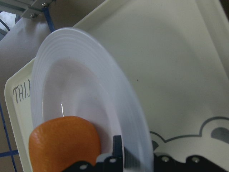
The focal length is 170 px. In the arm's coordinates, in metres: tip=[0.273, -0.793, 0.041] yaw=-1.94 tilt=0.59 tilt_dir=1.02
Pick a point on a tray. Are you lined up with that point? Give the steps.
Tray: at (178, 71)
Spot straight below the gripper: (142, 136)
Gap right in the image ≈ 0.041 m
Gap up in the image ≈ 0.071 m
Image right, in the arm's axes = (cos(yaw), sin(yaw)) = (cos(-1.94), sin(-1.94)) = (-0.361, -0.933)
Image up, in the arm's axes = (-sin(yaw), cos(yaw)) = (0.933, -0.361)
Move = gap right × image right + gap up × image up = 0.041 × (-0.361, -0.933) + 0.071 × (0.933, -0.361) = (0.051, -0.064) m
Goal = tip + move = (0.273, -0.793) + (0.051, -0.064) = (0.324, -0.857) m
Distance to move = √(0.051² + (-0.064)²) = 0.082 m
Lined up (within 0.02 m)? 0.082 ≥ 0.02, so no
